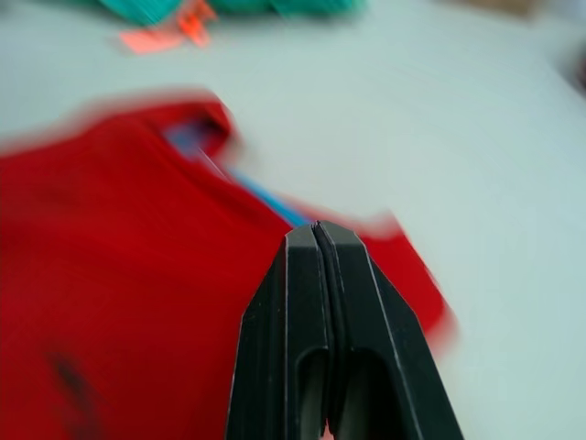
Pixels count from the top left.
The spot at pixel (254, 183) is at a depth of 7.2 in.
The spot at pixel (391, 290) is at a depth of 2.6 in.
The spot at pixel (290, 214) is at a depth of 6.6 in.
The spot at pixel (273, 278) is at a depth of 2.8 in.
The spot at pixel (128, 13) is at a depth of 12.3 in.
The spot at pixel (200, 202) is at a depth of 6.7 in.
